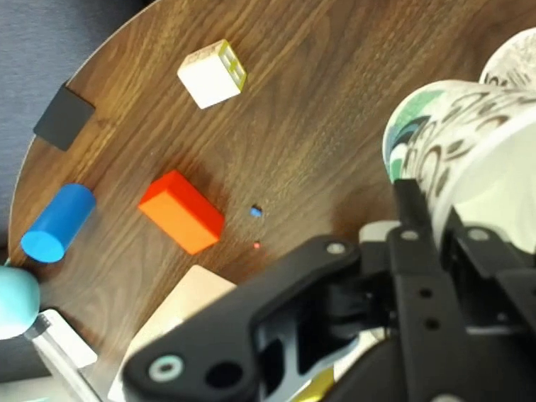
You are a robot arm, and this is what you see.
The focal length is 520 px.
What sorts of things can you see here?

Blocks, a cylinder, patterned cups, a wooden table and a black gripper

width of the blue cylinder at [58, 222] in cm?

3.0 cm

What's the grasp width for the red block at [181, 212] in cm?

3.9 cm

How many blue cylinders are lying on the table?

One

Looking at the small cube at [214, 74], how wide is it in cm?

3.9 cm

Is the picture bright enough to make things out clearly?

Yes, it's well lit

